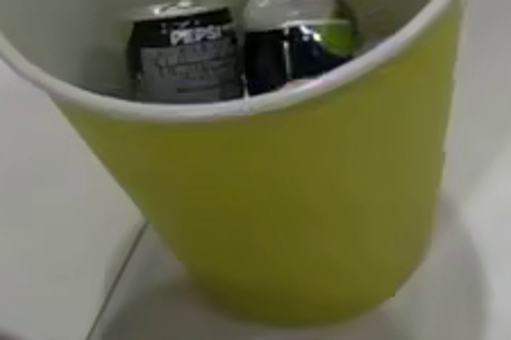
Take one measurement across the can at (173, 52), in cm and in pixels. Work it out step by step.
True size ≈ 5.7 cm
Endpoints: (126, 52), (239, 52)
Size in pixels = 239 - 126 = 113 px
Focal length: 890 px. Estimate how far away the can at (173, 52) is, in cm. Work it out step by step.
Depth = focal length · true size / size in pixels = 890 · 5.7 / 113 = 44.9 cm
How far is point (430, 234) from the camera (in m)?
0.52
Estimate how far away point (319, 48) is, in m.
0.42
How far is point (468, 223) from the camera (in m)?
0.53
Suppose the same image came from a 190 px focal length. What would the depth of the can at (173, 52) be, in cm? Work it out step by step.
Depth = focal length · true size / size in pixels = 190 · 5.7 / 113 = 9.6 cm
